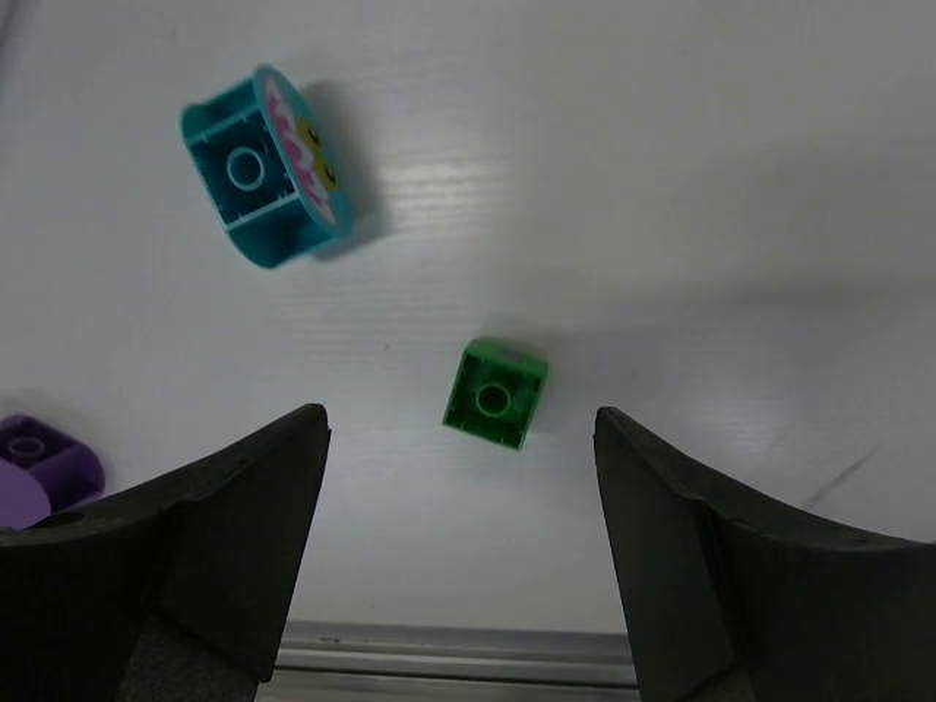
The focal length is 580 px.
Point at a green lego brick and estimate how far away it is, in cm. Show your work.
Pixel: (499, 380)
Endpoints: (481, 436), (510, 348)
Apparent span = sqrt((510 - 481)**2 + (436 - 348)**2) = 93 px
Physical span ~ 3.5 cm
Distance = focal length * physical span / apparent span = 580 * 3.5 / 93 = 21.8 cm
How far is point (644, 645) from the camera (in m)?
0.105
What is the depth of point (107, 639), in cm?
6.5
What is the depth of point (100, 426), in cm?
27.2
